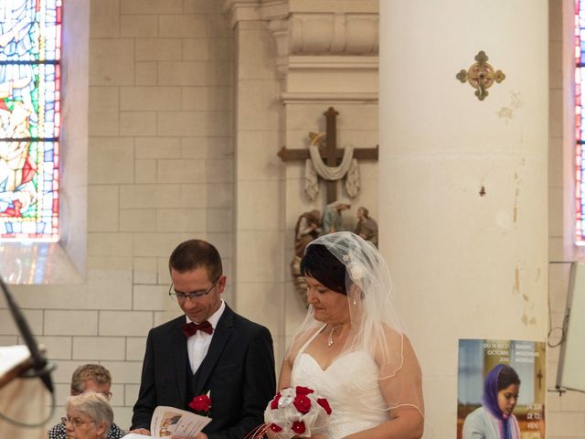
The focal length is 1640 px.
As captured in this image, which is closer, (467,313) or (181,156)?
(467,313)

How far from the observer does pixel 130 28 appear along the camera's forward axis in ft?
42.7

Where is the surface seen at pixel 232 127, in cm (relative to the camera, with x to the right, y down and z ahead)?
(-47, -73, 1300)

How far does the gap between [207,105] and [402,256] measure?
20.0 ft

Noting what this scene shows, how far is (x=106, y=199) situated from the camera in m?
12.9

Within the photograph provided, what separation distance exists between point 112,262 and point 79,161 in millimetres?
892

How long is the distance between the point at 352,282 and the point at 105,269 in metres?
7.42

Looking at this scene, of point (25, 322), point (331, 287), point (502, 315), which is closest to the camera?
point (25, 322)

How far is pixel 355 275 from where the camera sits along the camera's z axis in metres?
5.57

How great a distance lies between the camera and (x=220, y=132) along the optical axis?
42.7 ft

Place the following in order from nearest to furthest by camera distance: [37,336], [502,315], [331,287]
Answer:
[331,287]
[502,315]
[37,336]

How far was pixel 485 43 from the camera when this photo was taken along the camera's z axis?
7.03 m

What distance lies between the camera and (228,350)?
19.3ft

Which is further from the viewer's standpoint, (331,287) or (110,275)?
(110,275)

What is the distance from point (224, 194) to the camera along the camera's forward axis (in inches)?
510

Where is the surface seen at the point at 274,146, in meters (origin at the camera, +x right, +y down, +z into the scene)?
(-0.13, -0.55, 12.44)

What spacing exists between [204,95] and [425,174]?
20.1 ft

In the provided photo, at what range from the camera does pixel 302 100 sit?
12241 mm

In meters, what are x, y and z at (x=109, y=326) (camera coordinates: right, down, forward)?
(-1.43, 0.83, 12.79)

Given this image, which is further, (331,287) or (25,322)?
(331,287)

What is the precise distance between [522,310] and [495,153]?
0.68 metres

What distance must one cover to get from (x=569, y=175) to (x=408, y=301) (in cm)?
647

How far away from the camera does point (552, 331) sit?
41.2 ft
